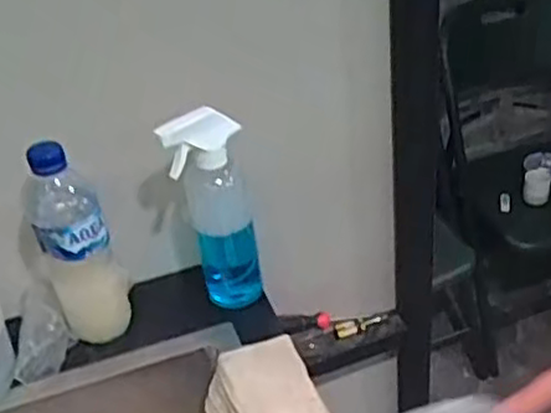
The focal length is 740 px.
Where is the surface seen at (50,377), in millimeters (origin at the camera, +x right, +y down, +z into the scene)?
(-222, 173, 772)

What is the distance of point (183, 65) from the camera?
1110 mm

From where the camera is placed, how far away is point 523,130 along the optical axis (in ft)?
7.127

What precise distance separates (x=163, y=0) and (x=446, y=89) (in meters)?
0.785

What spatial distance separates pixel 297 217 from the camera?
1211 millimetres

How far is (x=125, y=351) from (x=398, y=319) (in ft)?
1.383

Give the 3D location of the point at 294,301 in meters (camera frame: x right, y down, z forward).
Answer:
(0.036, 0.171, 1.316)

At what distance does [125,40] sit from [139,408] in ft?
1.837

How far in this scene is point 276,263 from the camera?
50.46 inches

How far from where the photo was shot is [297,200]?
3.914ft

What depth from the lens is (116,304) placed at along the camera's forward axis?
2.666 ft

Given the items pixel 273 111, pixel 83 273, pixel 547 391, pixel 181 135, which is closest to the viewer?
pixel 547 391

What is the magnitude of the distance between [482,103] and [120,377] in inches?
61.10

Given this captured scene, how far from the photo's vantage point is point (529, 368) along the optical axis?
6.436 ft

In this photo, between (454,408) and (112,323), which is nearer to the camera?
(454,408)

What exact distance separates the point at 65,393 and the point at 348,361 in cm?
41.9

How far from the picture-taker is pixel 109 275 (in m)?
0.794

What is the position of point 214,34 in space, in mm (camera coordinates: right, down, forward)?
(-80, -234, 1051)

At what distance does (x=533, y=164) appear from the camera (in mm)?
1958

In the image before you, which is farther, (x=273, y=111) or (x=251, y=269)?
(x=273, y=111)

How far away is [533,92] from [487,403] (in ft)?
6.027

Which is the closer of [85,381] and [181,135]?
[181,135]

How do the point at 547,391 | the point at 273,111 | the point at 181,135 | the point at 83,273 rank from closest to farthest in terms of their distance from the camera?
the point at 547,391
the point at 181,135
the point at 83,273
the point at 273,111
